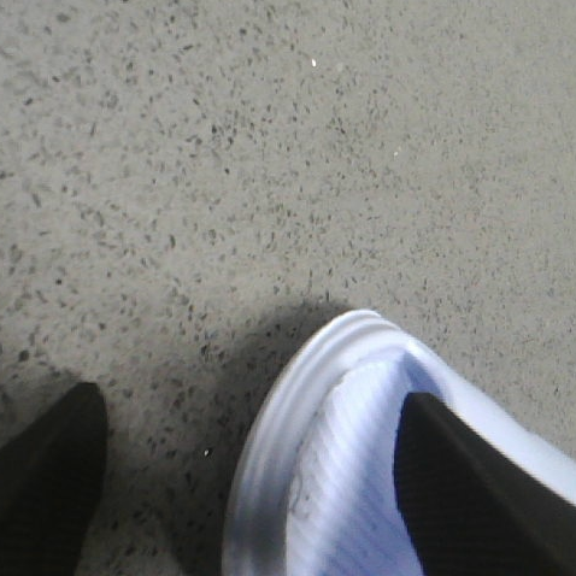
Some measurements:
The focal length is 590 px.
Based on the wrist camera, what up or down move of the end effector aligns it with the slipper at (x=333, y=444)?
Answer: 2.4 centimetres down.
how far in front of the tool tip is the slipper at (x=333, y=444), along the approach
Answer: 2.7 centimetres.
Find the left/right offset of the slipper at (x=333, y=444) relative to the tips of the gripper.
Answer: 2.1 centimetres to the right.
